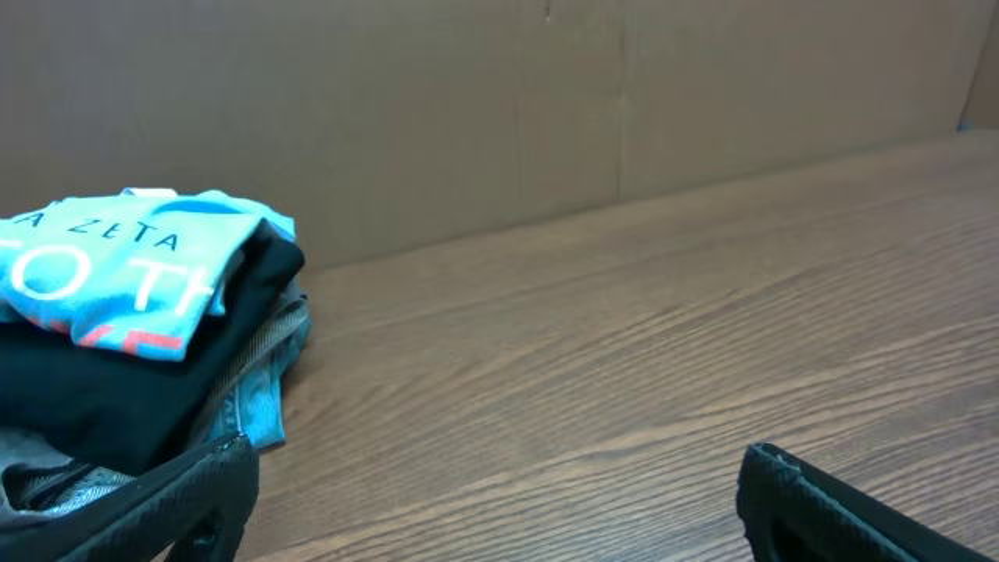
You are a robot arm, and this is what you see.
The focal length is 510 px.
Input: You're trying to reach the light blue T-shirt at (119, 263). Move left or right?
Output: left
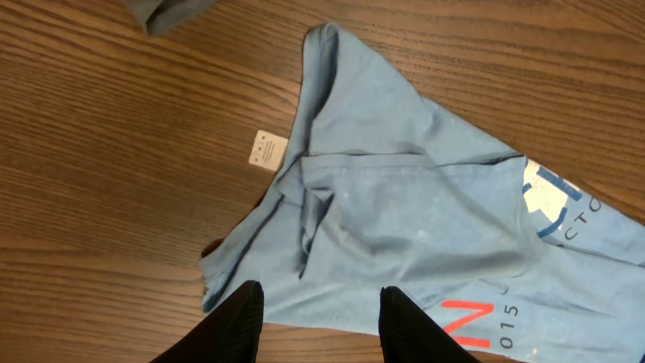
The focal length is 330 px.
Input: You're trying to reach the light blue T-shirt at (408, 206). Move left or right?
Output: right
